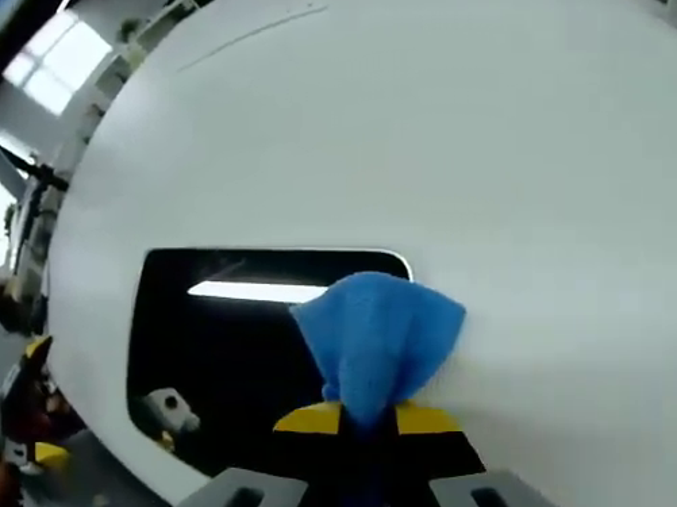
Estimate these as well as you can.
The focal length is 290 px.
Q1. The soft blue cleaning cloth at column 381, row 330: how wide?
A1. 5.6 centimeters

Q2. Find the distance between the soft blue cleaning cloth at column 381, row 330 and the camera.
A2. 10.2 centimeters

